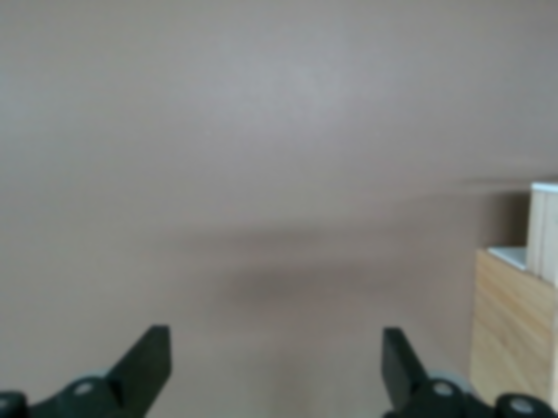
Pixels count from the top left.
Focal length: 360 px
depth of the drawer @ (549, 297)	447 millimetres
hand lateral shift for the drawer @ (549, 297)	321 millimetres right
